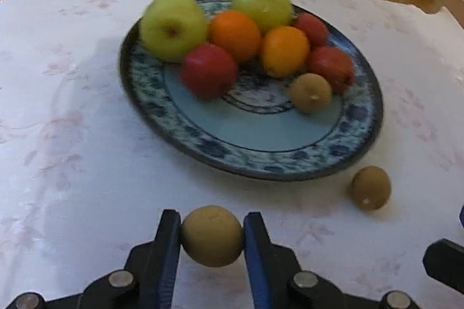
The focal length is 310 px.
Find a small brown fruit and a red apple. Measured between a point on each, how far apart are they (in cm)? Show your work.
Small brown fruit: at (369, 190), depth ≈ 15.0 cm
Red apple: at (208, 74), depth ≈ 16.7 cm
Difference in the image plane ≈ 10.6 cm
Depth difference = 16.7 − 15.0 = 1.7 cm
Straight-line distance = √(difference in the image plane² + depth difference²) = √(10.6² + 1.7²) = 10.7 cm
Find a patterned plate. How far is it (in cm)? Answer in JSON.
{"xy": [253, 133], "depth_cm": 17.5}
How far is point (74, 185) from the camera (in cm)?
14.8
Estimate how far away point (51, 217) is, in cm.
13.6
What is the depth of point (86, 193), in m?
0.146
